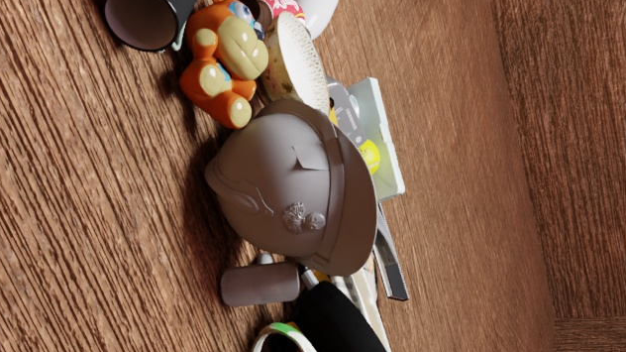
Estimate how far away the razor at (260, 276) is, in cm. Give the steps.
Edge pixels: (219, 283), (299, 275)
Real span across the view ~ 9.6 cm
Span in the image = sqrt((299 - 219)**2 + (283 - 275)**2) = 80 px
Focal length ~ 910 px
Depth = focal length * real span / span in the image = 910 * 9.6 / 80 = 109.2 cm
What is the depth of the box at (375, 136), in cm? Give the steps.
Edge pixels: (359, 81), (390, 199)
Real span across the view ~ 19.6 cm
Span in the image = sqrt((390 - 359)**2 + (199 - 81)**2) = 122 px
Depth = focal length * real span / span in the image = 910 * 19.6 / 122 = 146.2 cm
